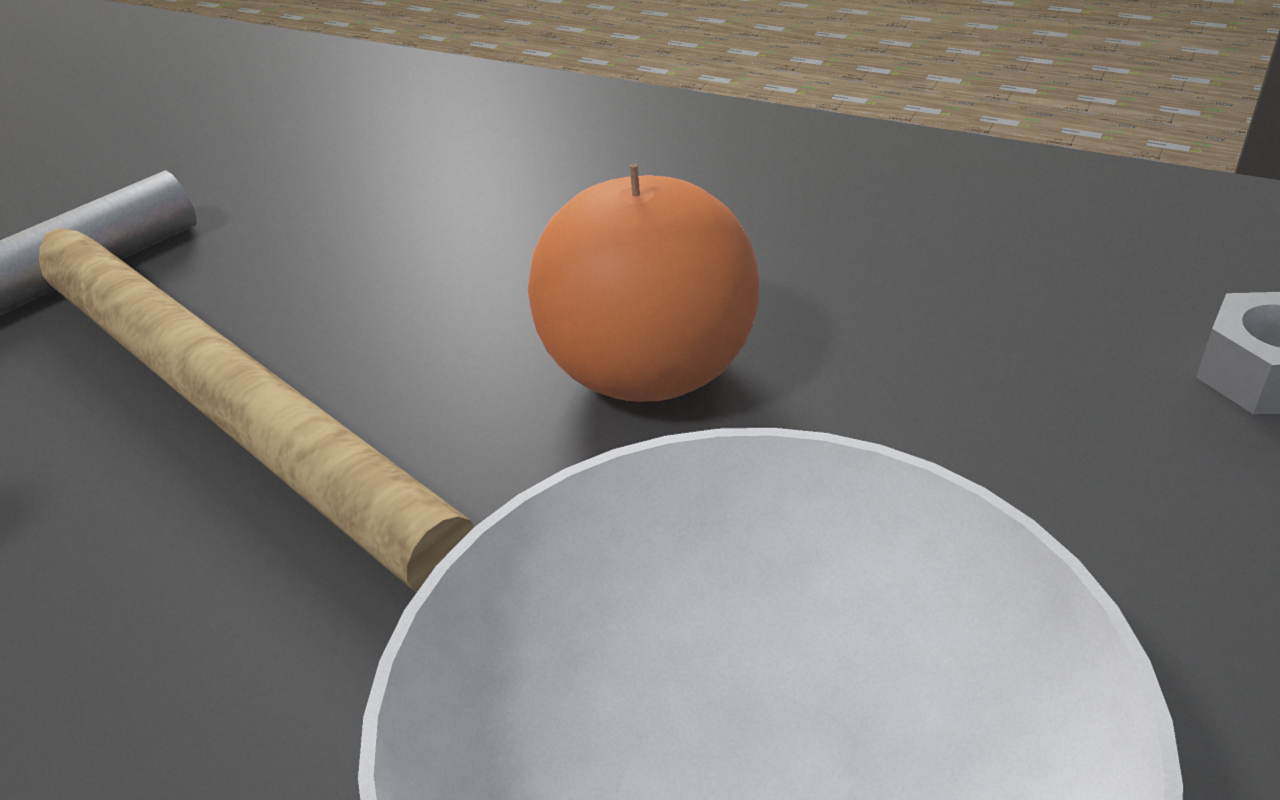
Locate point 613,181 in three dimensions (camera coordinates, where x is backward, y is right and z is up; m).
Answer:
(-0.349, -0.009, 0.071)

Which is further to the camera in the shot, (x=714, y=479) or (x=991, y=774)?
(x=714, y=479)

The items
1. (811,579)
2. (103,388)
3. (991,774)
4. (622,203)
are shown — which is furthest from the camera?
(103,388)

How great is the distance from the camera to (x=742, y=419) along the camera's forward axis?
1.180ft

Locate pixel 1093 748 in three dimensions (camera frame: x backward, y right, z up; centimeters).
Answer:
(-22.5, 9.5, -7.3)

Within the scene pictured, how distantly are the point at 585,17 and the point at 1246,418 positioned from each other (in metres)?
2.986

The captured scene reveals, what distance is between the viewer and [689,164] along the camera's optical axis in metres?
0.498

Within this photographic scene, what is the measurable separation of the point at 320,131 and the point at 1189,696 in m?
0.466

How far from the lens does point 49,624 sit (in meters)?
0.313

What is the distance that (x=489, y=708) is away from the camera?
0.836 ft

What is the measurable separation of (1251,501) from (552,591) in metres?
0.207

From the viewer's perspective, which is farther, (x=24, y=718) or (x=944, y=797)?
(x=24, y=718)

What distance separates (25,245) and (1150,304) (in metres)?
0.436

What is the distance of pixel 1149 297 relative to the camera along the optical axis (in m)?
0.395

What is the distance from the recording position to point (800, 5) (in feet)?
9.996

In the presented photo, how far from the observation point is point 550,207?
18.78 inches

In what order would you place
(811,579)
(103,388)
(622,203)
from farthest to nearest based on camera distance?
(103,388) > (622,203) > (811,579)

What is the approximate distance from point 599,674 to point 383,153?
0.339m

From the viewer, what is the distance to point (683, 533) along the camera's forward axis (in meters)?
0.286

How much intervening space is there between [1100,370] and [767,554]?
155mm

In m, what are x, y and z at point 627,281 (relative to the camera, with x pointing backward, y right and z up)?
(-0.322, -0.004, 0.035)

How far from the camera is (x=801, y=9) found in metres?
3.023
